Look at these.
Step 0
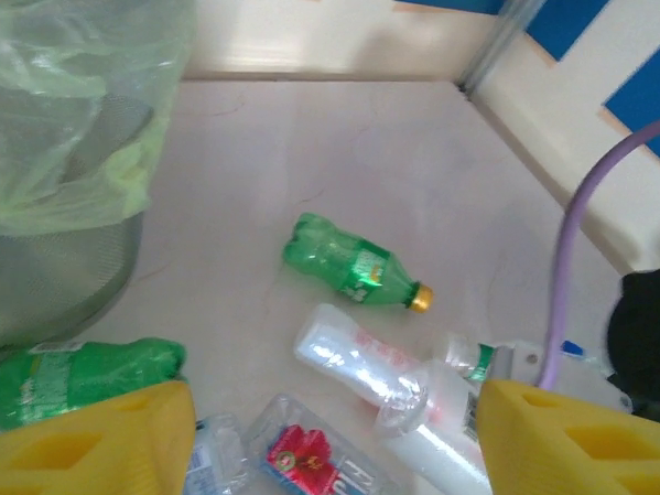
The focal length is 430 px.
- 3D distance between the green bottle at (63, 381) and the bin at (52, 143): 177 mm
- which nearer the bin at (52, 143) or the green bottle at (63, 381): The bin
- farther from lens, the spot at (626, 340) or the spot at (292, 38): The spot at (292, 38)
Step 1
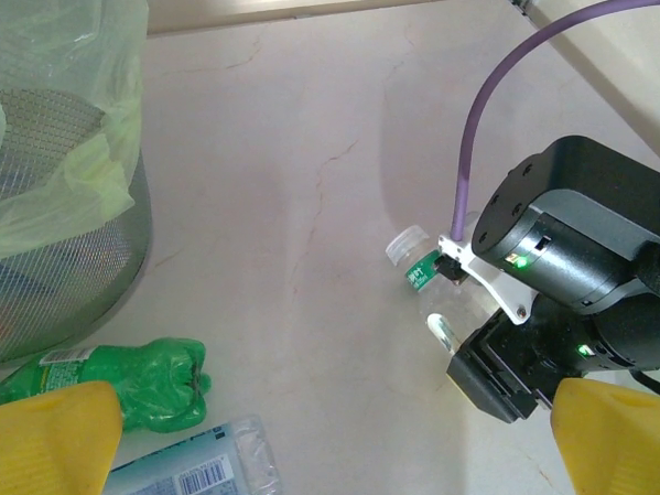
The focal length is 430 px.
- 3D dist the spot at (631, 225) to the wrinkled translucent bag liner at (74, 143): 232 mm
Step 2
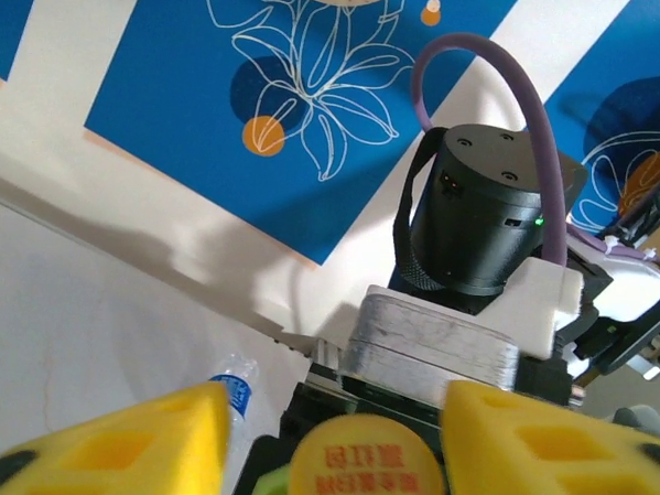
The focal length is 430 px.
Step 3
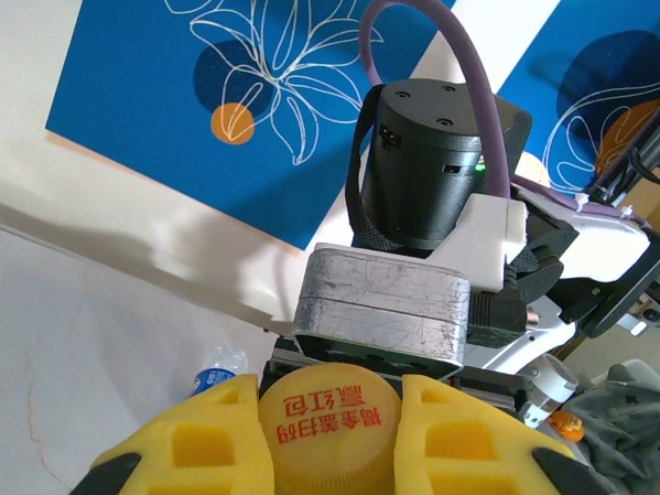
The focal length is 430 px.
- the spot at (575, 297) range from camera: 432 mm
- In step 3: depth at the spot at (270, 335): 699 mm
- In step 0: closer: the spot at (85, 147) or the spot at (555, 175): The spot at (85, 147)
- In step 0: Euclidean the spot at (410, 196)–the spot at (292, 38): 295 mm
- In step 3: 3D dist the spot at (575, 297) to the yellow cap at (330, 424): 435 mm
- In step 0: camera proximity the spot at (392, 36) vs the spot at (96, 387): The spot at (96, 387)
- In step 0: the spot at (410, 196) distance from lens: 602 mm
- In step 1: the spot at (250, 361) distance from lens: 352 mm
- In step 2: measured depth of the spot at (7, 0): 552 mm
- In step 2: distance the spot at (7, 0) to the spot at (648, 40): 853 mm
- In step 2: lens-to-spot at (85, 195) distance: 669 mm
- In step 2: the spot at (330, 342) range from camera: 798 mm
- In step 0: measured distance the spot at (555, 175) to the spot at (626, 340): 702 mm
